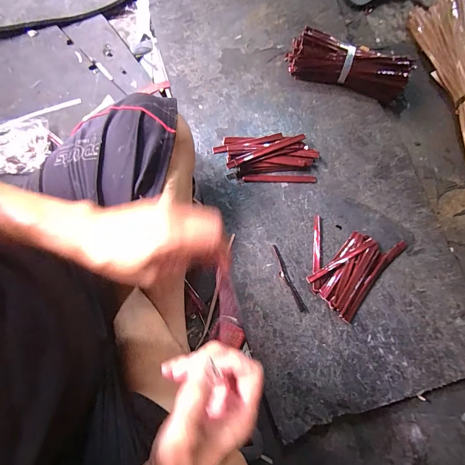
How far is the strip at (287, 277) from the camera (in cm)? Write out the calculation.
Opposite edges: (272, 245), (305, 313)
Real span ~ 14.0 cm
Apparent span = sqrt((305 - 272)**2 + (313 - 245)**2) = 76 px
Focal length ~ 290 px
Depth = focal length * real span / apparent span = 290 * 14.0 / 76 = 53.4 cm
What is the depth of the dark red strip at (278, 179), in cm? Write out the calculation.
Opposite edges: (242, 177), (316, 179)
Real span ~ 15.1 cm
Apparent span = sqrt((316 - 242)**2 + (179 - 177)**2) = 74 px
Depth = focal length * real span / apparent span = 290 * 15.1 / 74 = 59.2 cm
